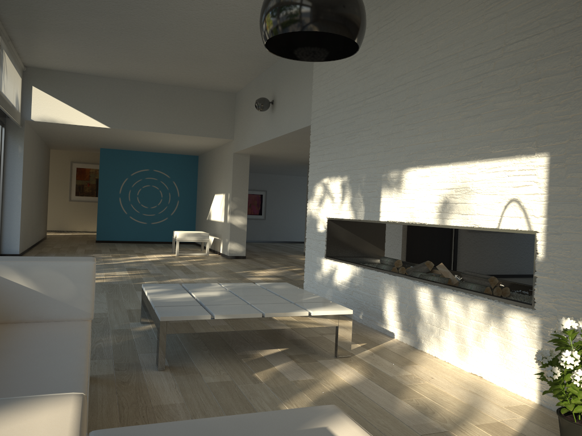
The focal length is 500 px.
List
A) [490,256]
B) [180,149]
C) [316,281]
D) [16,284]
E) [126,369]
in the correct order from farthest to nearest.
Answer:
[180,149]
[490,256]
[316,281]
[126,369]
[16,284]

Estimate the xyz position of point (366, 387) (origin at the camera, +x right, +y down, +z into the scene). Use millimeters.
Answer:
(409, 949, 2714)

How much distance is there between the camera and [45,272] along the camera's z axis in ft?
7.60

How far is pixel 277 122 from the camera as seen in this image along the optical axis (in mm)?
7052

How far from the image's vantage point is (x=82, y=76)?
8.33m

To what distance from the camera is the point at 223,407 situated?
235 centimetres

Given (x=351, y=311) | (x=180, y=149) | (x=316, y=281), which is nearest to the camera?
(x=351, y=311)

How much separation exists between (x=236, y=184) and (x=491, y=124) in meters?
6.72

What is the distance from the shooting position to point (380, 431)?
7.12 ft

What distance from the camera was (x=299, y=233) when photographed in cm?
1466

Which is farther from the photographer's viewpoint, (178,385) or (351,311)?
(351,311)

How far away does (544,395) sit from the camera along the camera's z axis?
8.36 feet

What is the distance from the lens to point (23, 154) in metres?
8.05

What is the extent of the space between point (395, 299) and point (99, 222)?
9.45 m

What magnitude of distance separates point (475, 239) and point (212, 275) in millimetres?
4132

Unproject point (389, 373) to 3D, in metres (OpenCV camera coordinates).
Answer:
(0.58, 0.96, 2.98)

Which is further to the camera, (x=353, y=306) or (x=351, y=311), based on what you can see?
(x=353, y=306)

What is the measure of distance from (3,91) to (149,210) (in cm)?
578

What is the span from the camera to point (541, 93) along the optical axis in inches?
104

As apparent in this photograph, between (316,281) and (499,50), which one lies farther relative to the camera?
(316,281)

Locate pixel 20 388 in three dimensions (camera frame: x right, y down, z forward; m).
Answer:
(-0.80, 0.53, 1.49)

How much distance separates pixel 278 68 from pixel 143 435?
6.38 metres

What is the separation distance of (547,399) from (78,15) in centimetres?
583
